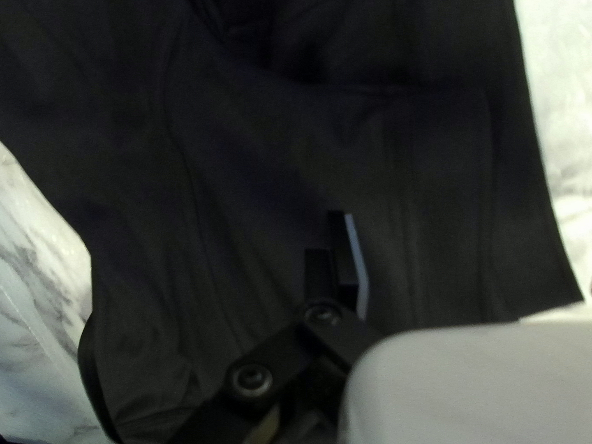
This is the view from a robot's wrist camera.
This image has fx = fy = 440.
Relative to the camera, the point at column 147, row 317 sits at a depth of 26.4 cm.
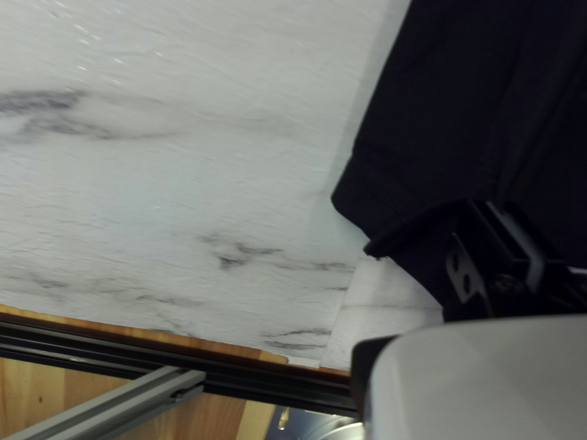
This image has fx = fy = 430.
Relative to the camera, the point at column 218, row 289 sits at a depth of 27.9 cm.
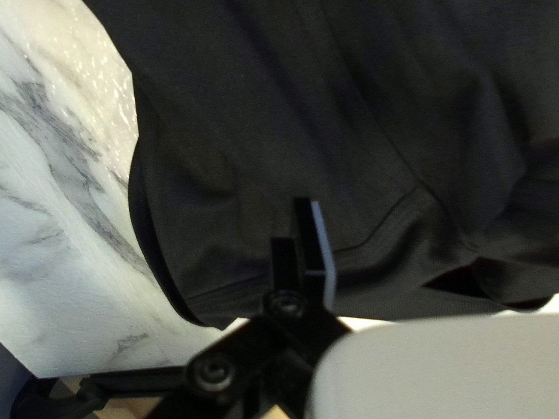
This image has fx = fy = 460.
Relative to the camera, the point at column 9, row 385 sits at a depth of 42.4 cm.
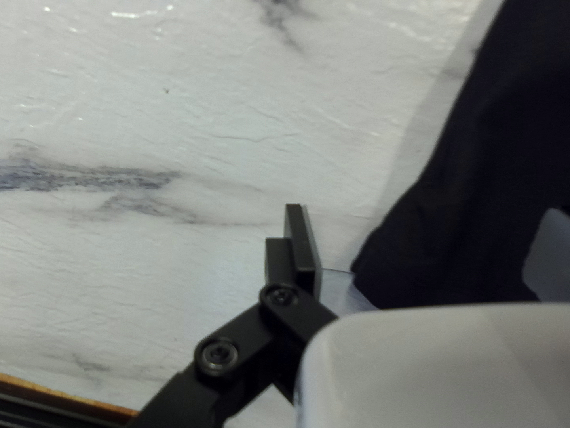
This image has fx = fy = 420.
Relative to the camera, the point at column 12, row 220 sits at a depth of 19.0 cm.
